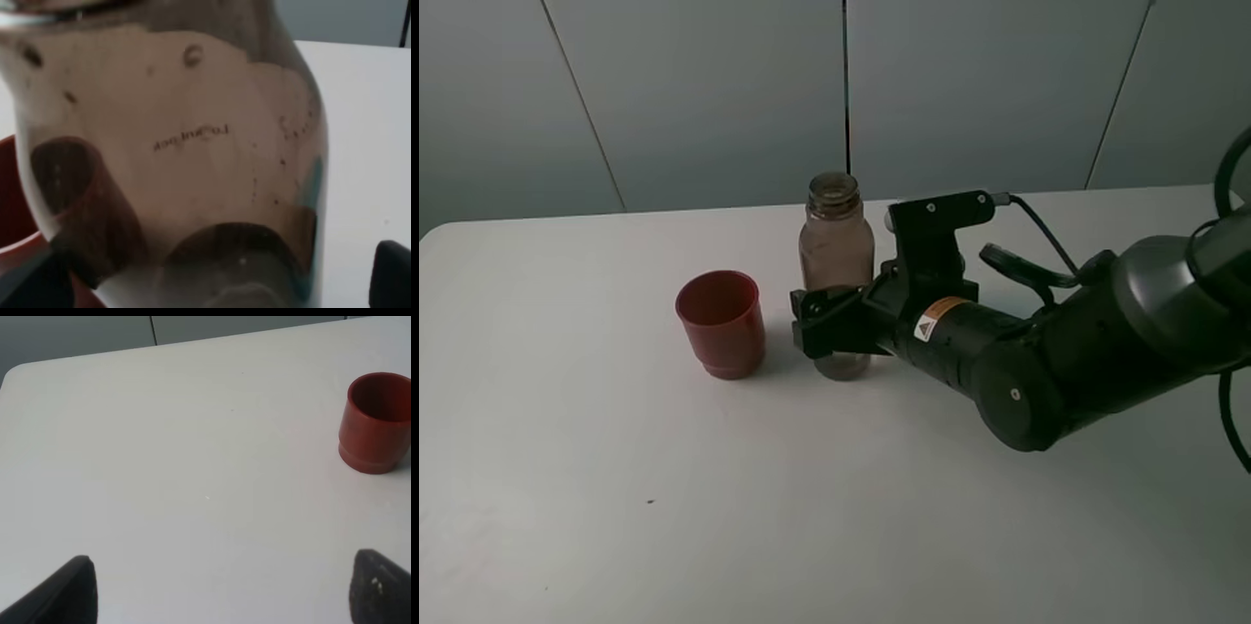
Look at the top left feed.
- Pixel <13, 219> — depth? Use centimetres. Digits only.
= 22.8
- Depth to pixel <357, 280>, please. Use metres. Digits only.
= 0.218
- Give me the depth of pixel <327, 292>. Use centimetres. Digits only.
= 21.6
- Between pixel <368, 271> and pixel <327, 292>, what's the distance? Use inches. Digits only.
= 1.1
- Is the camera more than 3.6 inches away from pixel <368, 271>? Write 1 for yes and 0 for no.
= 1
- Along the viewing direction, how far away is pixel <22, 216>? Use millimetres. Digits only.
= 233
